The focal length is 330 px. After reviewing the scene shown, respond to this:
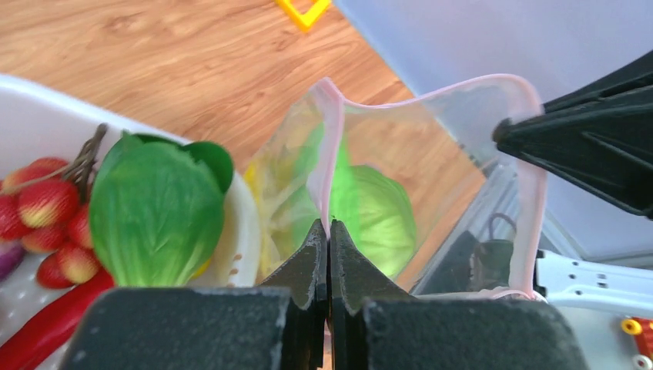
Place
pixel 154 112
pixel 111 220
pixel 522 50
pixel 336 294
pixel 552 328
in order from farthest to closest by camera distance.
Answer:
pixel 522 50 > pixel 154 112 > pixel 111 220 > pixel 336 294 > pixel 552 328

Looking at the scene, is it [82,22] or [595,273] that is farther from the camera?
[82,22]

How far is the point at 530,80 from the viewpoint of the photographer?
0.571 m

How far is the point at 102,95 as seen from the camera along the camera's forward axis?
413mm

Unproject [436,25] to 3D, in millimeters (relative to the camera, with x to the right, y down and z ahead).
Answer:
(193, -303, 615)

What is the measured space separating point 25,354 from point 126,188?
0.182 meters

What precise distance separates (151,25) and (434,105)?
46.3cm

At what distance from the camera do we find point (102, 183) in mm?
254

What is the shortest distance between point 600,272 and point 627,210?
11.10 inches

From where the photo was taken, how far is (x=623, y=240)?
2.117 ft

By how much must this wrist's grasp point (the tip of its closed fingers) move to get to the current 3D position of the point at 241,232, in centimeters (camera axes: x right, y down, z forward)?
(-7.5, 2.0, 13.1)

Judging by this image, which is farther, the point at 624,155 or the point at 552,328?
the point at 624,155

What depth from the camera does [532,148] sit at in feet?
0.549

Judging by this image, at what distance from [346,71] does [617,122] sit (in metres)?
0.492

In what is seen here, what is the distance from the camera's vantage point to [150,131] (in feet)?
0.919

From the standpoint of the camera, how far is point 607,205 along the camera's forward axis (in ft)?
2.039

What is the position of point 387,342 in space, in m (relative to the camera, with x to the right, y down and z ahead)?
(0.005, 0.015, 0.032)

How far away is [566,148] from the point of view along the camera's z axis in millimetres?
163

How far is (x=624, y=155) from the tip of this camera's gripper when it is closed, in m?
0.145

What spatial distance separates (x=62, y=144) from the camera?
0.285 meters

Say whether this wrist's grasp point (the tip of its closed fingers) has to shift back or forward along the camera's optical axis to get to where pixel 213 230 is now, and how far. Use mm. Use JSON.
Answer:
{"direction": "forward", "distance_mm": 125}

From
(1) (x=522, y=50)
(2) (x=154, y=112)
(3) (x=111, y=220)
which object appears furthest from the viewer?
(1) (x=522, y=50)

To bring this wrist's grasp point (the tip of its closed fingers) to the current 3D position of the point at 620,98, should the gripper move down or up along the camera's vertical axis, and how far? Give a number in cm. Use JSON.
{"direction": "up", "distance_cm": 5.8}

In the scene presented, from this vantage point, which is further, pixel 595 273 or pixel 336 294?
pixel 595 273

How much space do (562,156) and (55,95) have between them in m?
0.354

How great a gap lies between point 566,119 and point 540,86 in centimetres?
50.3

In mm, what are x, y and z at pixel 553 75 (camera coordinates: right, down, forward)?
(365, -187, 545)
